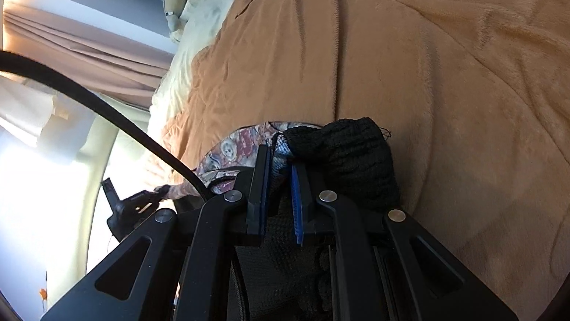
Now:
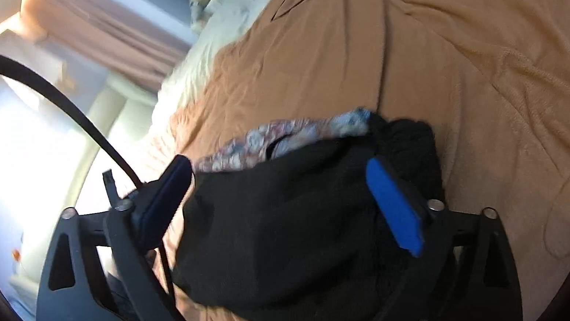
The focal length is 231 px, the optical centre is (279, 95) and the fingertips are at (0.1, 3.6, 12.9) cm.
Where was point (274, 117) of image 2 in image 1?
[243, 121]
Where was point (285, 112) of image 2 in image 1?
[252, 114]
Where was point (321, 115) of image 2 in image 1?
[283, 115]
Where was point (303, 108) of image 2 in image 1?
[268, 108]
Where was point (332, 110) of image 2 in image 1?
[294, 107]
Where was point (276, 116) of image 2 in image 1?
[244, 120]
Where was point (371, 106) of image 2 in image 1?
[329, 98]
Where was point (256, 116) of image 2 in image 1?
[228, 121]
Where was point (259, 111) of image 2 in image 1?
[230, 116]
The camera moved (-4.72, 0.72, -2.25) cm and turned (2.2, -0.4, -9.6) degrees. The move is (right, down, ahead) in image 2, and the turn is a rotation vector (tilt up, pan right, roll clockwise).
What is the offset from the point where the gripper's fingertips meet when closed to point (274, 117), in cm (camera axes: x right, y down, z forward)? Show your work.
Match in image 1: (243, 121)
Lens distortion: small
Without the rotation = (243, 121) rotated by (-2.2, 0.4, 9.6) degrees = (240, 124)
Shift in x = 240 - 274 = -34 px
Pixels from centre = 240 - 279 = -39 px
Depth = (focal length * move right - pixels from centre * move ahead) / shift = (231 * (-4.72) - (-39) * (-2.25)) / (-34) = (-1090.32 - 87.75) / (-34) = -1178.07 / (-34) = 34.6 cm
Right of the camera = (x - centre x) * depth / focal length = (274 - 279) * 34.6 / 231 = -0.7 cm
Down from the camera = (y - centre y) * depth / focal length = (117 - 95) * 34.6 / 231 = 3.3 cm
From the fingertips = (right, down, depth) - fingertips = (-0.7, 3.3, 34.6) - (0.1, 3.6, 12.9) = (-0.8, -0.3, 21.7) cm
Between the fingers? no
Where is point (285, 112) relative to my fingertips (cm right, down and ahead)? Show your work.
Match in image 1: (252, 114)
Lens distortion: small
Without the rotation = (252, 114) rotated by (-2.2, 0.4, 9.6) degrees = (250, 118)
Shift in x = 250 - 285 = -35 px
Pixels from centre = 250 - 279 = -29 px
Depth = (focal length * move right - pixels from centre * move ahead) / shift = (231 * (-4.72) - (-29) * (-2.25)) / (-35) = (-1090.32 - 65.25) / (-35) = -1155.57 / (-35) = 33.0 cm
Right of the camera = (x - centre x) * depth / focal length = (285 - 279) * 33.0 / 231 = 0.9 cm
Down from the camera = (y - centre y) * depth / focal length = (112 - 95) * 33.0 / 231 = 2.4 cm
From the fingertips = (right, down, depth) - fingertips = (0.9, 2.4, 33.0) - (0.1, 3.6, 12.9) = (0.8, -1.2, 20.1) cm
Between the fingers? no
